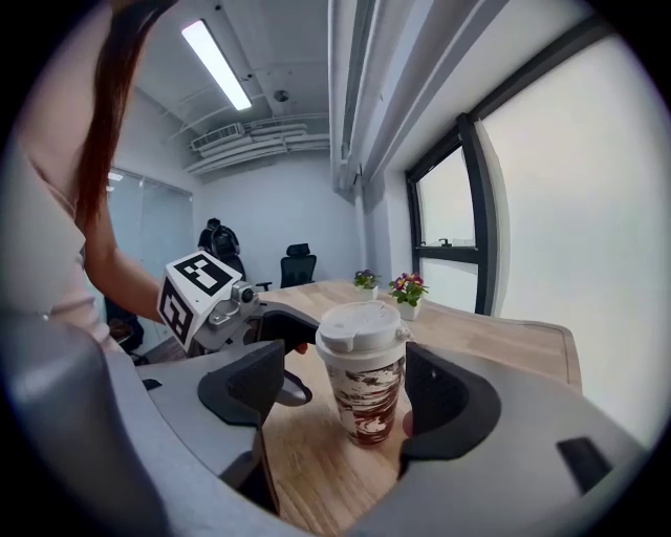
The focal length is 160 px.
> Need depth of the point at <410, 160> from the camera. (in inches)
approx. 51.5 inches
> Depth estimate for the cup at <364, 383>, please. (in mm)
approx. 113 millimetres
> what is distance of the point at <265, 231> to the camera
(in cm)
approx. 265.6 centimetres
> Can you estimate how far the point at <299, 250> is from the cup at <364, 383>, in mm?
approx. 2225 millimetres
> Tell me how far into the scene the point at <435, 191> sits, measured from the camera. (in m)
approx. 1.203 metres
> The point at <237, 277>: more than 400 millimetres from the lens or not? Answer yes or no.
no
